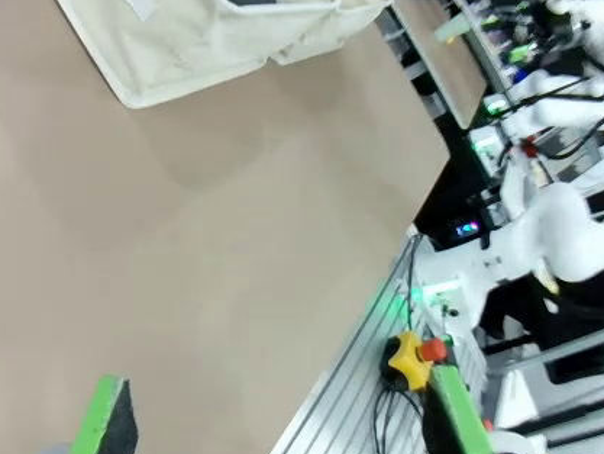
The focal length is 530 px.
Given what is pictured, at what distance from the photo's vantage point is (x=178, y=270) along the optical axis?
0.420m

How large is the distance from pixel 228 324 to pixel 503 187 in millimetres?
1960

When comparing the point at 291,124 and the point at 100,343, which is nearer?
the point at 100,343

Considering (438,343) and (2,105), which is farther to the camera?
(438,343)

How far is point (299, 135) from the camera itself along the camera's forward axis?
66.5cm

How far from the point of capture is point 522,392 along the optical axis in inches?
52.49

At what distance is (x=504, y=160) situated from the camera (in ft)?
7.256

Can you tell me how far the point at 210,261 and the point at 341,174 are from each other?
311 millimetres

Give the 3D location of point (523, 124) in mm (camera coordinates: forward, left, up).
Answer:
(1991, -905, 419)

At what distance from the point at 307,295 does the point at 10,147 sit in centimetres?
33.0

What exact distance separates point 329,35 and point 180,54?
0.378m

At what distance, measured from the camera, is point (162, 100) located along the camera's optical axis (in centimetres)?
47.9

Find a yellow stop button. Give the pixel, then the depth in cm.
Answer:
(406, 356), 87.5 cm

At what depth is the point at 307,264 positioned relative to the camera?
0.571 meters

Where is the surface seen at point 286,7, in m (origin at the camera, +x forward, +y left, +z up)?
(0.457, 0.013, 0.202)

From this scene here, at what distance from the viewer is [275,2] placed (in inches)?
24.30

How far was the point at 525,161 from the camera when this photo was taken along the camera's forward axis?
2632 millimetres

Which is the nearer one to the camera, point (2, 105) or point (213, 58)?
point (2, 105)
